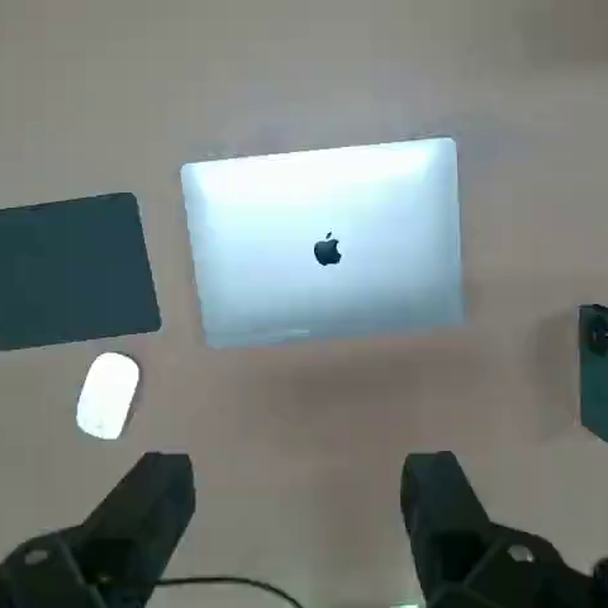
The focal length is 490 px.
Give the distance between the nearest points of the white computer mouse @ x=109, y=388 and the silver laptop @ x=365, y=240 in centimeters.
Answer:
8.9 centimeters
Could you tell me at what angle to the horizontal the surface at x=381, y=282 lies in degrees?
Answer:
1 degree
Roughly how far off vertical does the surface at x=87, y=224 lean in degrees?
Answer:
90 degrees
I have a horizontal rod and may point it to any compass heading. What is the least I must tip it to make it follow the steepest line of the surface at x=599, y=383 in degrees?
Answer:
84 degrees
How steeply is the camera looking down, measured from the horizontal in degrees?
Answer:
79 degrees
